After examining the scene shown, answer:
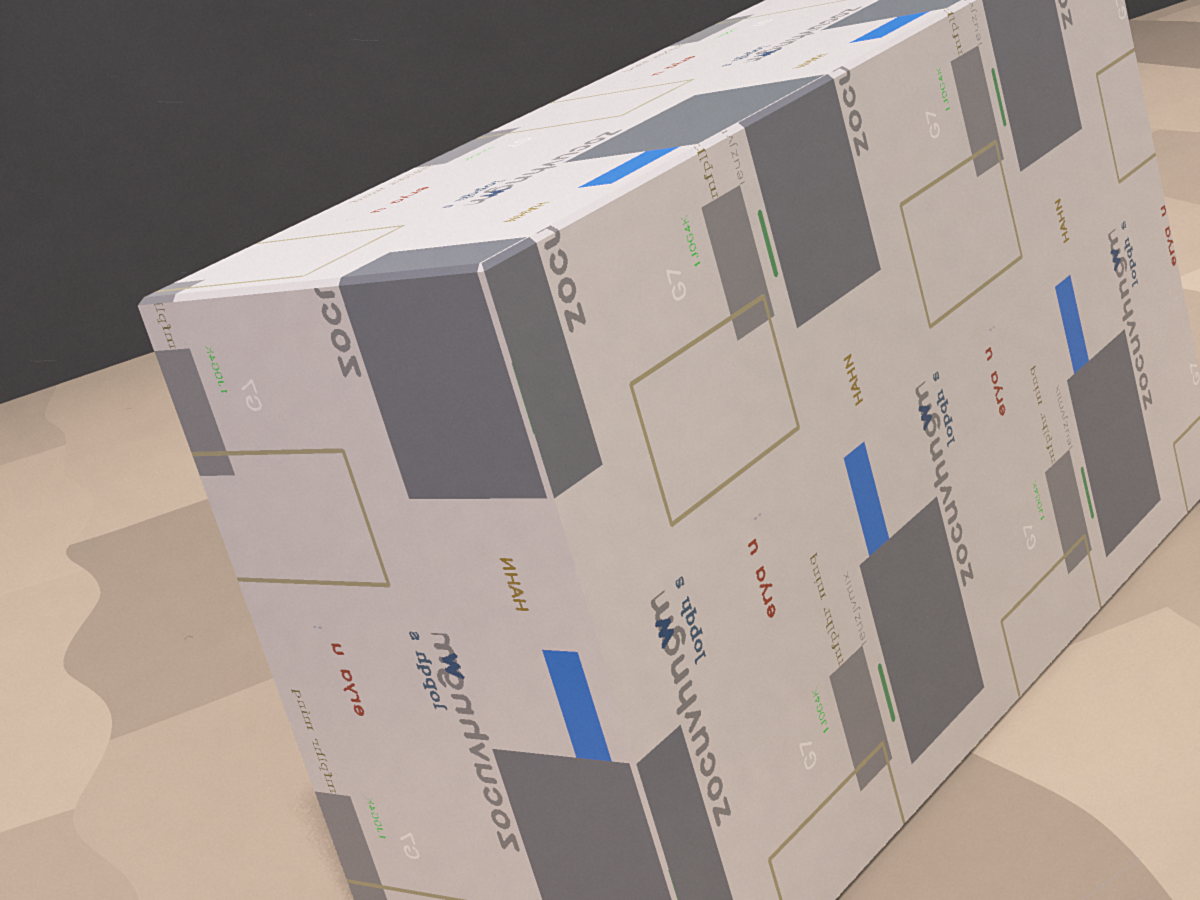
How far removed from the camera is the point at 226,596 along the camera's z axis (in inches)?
18.82

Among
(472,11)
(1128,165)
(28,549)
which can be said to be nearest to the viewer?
(1128,165)

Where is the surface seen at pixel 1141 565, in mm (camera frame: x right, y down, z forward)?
(93, 20, 357)

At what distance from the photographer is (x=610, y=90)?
0.329 m

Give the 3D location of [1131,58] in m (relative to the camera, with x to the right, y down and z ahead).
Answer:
(0.091, -0.067, 0.356)

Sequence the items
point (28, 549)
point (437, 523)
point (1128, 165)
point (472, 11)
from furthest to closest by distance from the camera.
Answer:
point (472, 11) > point (28, 549) > point (1128, 165) > point (437, 523)

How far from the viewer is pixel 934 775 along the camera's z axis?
0.303 metres

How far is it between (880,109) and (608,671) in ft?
0.318

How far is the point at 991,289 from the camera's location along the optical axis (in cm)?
31.8

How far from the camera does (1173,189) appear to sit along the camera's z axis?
57.8 cm

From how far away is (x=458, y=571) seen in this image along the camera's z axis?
0.256 m

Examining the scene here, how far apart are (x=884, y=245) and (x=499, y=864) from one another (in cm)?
10.2

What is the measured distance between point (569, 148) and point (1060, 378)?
9.6cm

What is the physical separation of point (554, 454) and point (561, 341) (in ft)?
0.043

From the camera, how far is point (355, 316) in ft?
0.814

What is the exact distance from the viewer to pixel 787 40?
0.326 metres

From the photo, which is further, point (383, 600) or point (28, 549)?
point (28, 549)

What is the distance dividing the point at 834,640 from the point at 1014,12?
0.108 metres

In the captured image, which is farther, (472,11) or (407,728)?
(472,11)

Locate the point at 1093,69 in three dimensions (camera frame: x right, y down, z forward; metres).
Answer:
(0.082, -0.063, 0.345)

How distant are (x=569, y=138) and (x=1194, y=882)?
5.19 inches

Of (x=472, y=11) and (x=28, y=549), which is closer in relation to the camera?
(x=28, y=549)

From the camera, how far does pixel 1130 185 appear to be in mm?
355
